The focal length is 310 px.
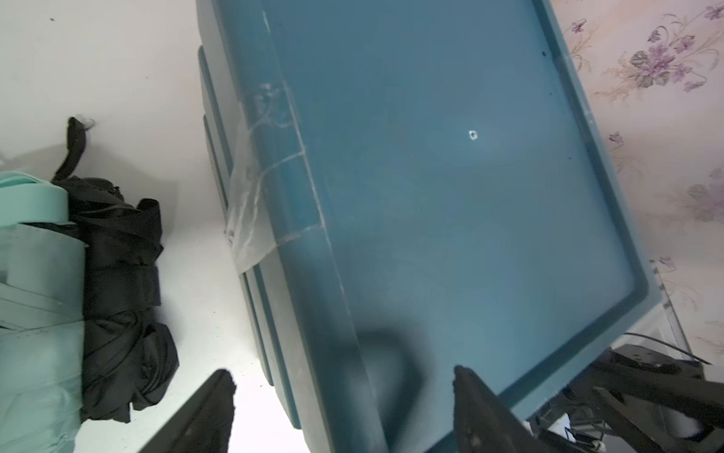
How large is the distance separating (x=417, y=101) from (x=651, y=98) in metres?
0.677

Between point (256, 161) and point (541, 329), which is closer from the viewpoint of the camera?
point (256, 161)

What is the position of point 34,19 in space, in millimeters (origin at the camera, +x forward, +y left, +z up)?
(253, 295, 175)

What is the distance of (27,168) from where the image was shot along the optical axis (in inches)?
9.34

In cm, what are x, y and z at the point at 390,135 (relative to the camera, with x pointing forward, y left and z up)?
(12.6, -1.1, 3.6)

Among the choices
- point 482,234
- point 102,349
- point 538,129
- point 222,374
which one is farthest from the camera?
point 102,349

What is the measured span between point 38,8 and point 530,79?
1.353 feet

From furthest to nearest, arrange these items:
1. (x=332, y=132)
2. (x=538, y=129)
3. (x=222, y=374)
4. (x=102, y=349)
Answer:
(x=102, y=349), (x=538, y=129), (x=332, y=132), (x=222, y=374)

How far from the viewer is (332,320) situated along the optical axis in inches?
3.77

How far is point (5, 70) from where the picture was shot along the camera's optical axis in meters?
0.240

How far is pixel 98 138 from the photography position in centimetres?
26.1

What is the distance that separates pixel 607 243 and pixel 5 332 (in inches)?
13.83

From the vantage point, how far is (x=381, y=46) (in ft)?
0.424

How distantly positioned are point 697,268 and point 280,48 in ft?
2.635

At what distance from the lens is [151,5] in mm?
298

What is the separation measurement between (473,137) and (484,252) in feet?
0.172

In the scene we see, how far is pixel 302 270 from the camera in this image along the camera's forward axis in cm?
9.6

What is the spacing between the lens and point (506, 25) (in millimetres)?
170

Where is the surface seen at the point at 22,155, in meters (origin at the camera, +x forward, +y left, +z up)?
(0.237, 0.280, 0.055)

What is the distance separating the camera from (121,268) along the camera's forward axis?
217mm

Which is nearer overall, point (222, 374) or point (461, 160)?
point (222, 374)

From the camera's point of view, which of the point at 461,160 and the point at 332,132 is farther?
the point at 461,160

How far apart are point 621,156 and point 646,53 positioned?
0.173 meters
